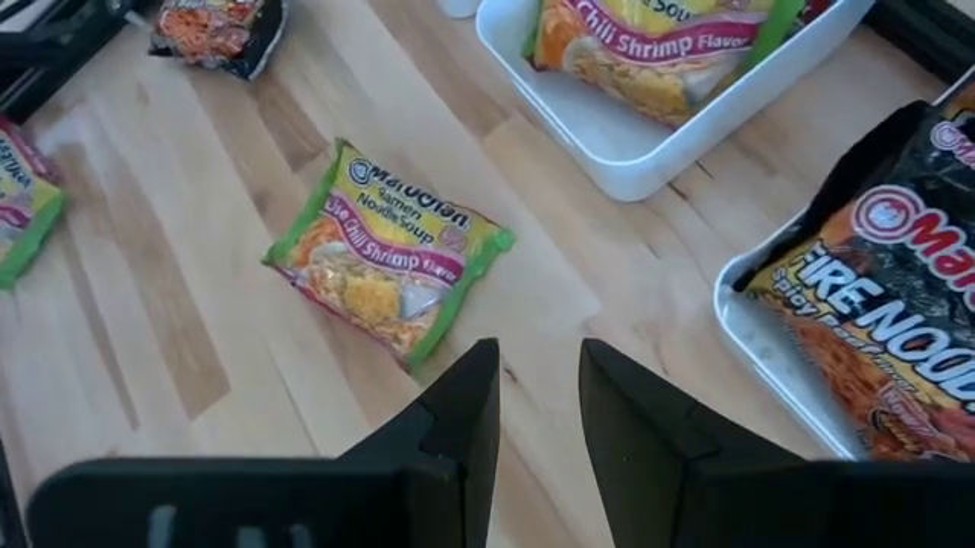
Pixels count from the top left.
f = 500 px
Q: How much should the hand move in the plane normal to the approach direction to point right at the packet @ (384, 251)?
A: left 0.081 m, down 0.041 m
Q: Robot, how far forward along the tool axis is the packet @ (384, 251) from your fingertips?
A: 0.206 m
